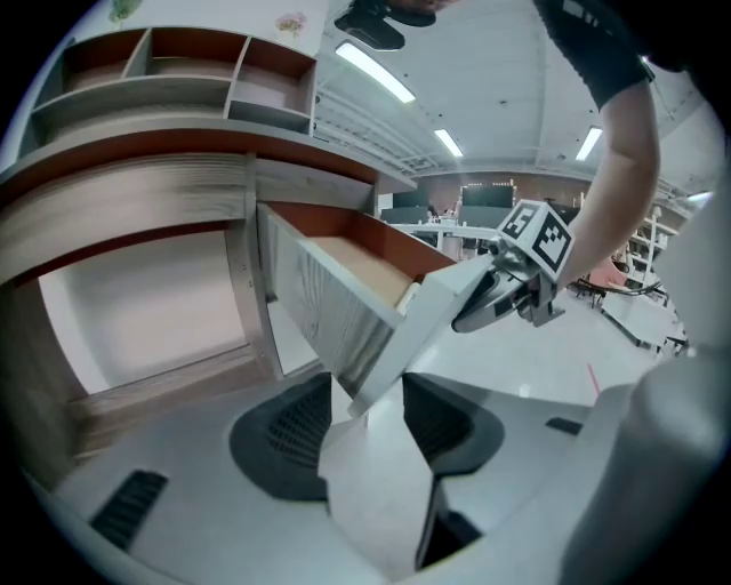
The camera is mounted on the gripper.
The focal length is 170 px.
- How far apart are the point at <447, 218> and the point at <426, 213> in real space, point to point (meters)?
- My estimate is 0.276m.
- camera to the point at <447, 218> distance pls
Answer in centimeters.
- That's 188.0cm.
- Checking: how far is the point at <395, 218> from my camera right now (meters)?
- About 2.299m.
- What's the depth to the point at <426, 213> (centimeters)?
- 201.4cm, roughly.
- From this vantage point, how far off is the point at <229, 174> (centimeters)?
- It's 11.5cm away.
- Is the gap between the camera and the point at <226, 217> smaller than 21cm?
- yep
